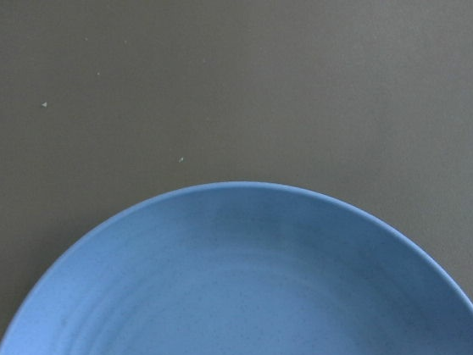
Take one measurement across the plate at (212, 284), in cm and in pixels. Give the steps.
True size ≈ 18.4 cm
Opposite edges: (29, 294), (464, 294)
Size in the image = 464 - 29 = 435 px
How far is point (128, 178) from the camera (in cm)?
21.1
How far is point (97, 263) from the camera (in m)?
0.186
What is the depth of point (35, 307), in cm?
17.6
